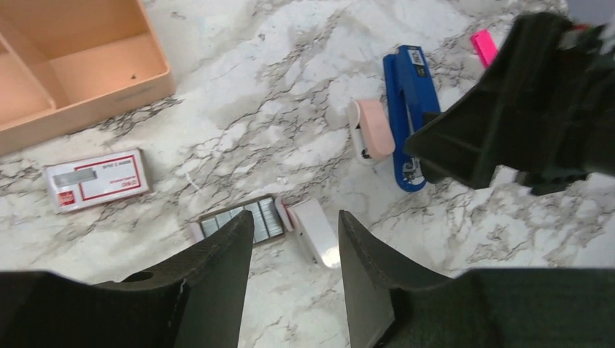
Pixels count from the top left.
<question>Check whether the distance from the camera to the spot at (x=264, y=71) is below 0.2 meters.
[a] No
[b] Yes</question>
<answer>[a] No</answer>
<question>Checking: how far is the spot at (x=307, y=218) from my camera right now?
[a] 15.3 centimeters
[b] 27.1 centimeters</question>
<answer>[b] 27.1 centimeters</answer>
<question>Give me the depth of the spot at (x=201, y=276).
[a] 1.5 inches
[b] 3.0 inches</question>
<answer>[b] 3.0 inches</answer>
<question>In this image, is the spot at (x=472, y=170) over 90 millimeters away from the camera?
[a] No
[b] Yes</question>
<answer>[b] Yes</answer>
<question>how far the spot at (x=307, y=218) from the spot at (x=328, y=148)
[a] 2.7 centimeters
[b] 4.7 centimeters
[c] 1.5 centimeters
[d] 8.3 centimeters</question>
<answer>[d] 8.3 centimeters</answer>
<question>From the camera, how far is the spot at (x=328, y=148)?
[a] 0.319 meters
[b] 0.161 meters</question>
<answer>[a] 0.319 meters</answer>
